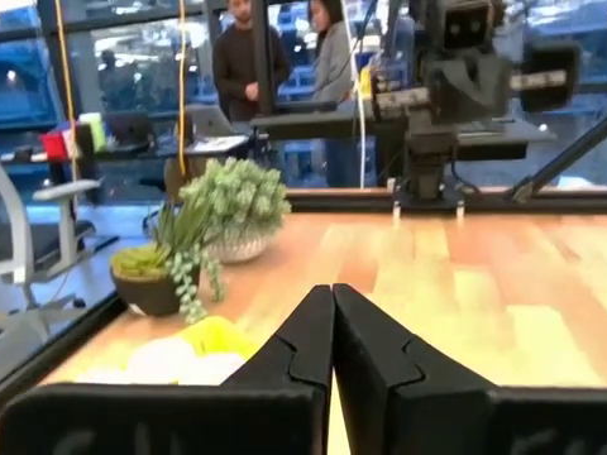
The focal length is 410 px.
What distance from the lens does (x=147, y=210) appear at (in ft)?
11.961

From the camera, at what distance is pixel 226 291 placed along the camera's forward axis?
0.512 metres

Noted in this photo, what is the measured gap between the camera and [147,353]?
28.2 centimetres

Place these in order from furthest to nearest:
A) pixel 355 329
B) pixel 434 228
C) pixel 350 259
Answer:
pixel 434 228 > pixel 350 259 > pixel 355 329

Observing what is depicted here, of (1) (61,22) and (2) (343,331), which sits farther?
(1) (61,22)

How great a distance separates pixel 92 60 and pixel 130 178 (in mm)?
1034

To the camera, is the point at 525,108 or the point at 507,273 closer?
the point at 525,108

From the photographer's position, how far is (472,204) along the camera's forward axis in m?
0.716

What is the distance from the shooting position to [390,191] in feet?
2.760

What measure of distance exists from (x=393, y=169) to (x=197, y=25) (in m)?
2.748

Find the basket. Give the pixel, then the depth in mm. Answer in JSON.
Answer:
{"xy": [216, 338], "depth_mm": 333}

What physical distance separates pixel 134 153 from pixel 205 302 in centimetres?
189.6

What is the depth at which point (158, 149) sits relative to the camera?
215.9 centimetres

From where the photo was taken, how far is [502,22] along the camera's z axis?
0.379 m

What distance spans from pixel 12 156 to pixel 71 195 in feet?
3.475

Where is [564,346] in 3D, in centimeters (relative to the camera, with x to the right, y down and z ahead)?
(23.4, 10.7, 36.8)

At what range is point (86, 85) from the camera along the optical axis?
346.2cm

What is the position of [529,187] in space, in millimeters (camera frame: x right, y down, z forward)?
(381, -67, 698)
